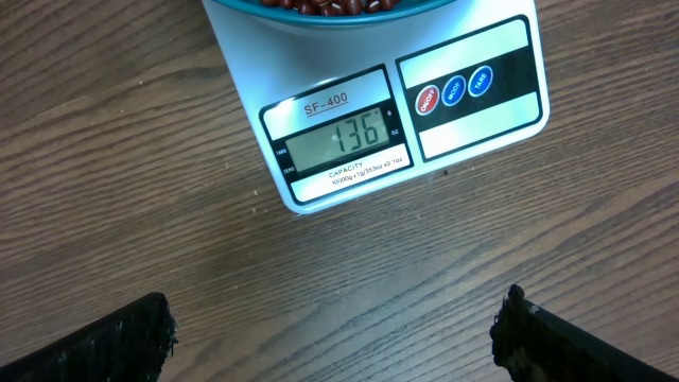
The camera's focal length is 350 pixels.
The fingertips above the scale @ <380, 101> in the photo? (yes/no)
No
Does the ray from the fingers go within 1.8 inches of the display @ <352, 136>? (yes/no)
Yes
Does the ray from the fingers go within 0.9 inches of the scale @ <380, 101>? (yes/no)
No
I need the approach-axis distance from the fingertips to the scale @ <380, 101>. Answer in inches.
Approx. 4.3 inches
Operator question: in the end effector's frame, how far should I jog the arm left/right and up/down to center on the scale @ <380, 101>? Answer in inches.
Right: 0.8 inches, then up: 1.4 inches
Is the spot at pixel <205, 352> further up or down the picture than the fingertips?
Down
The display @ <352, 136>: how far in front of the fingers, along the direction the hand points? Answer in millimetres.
Approx. 105 millimetres
